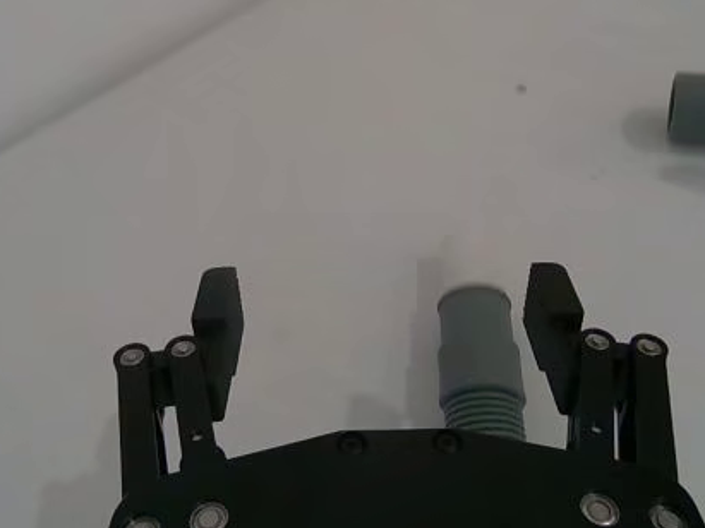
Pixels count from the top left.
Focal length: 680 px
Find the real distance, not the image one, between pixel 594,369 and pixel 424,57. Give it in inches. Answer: 8.4
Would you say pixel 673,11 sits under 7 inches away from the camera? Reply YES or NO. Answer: NO.
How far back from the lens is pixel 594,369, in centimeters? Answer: 13.7
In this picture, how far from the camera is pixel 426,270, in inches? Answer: 9.4
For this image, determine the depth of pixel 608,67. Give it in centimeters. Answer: 30.4
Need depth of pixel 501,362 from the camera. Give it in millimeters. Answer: 195
